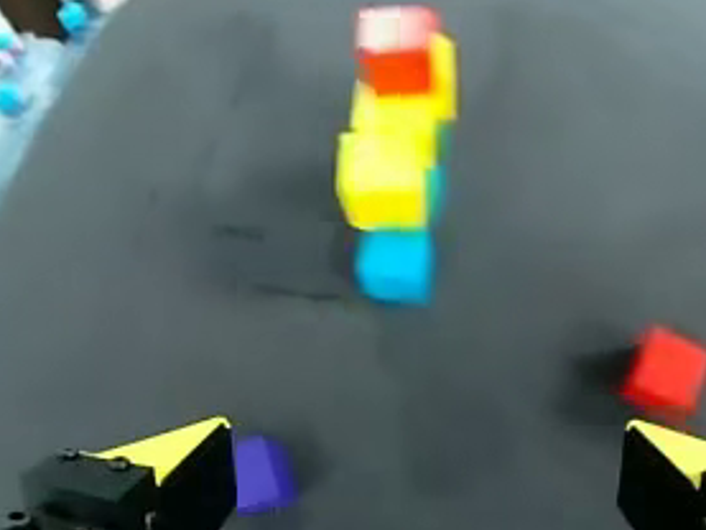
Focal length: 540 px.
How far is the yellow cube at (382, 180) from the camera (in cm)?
22.7
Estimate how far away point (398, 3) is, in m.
0.410
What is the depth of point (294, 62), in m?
0.387
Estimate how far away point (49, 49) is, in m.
1.154
